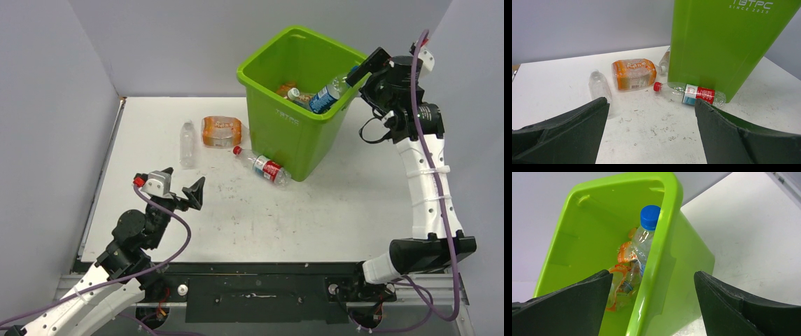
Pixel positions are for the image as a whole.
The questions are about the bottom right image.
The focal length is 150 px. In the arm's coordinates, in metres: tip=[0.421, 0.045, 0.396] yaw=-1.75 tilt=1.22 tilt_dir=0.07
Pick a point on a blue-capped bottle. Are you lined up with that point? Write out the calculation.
Blue-capped bottle: pixel (646, 237)
Going straight down, the gripper lands at: (660, 274)
Error right in the picture ~ -0.036 m
Error up in the picture ~ 0.059 m
Picture right, in the arm's axes = (cos(yaw), sin(yaw)) = (cos(-1.75), sin(-1.75)) = (-0.178, -0.984)
Picture up, in the arm's axes = (-sin(yaw), cos(yaw)) = (0.984, -0.178)
Move = error right * picture right + error up * picture up = -0.036 * (-0.178, -0.984) + 0.059 * (0.984, -0.178) = (0.064, 0.025) m
Goal = tip + move = (0.421, 0.045) + (0.064, 0.025) = (0.485, 0.070) m
Length of the move = sqrt(0.064**2 + 0.025**2) = 0.069 m
Lined up (within 0.02 m)? 0.069 >= 0.02, so no
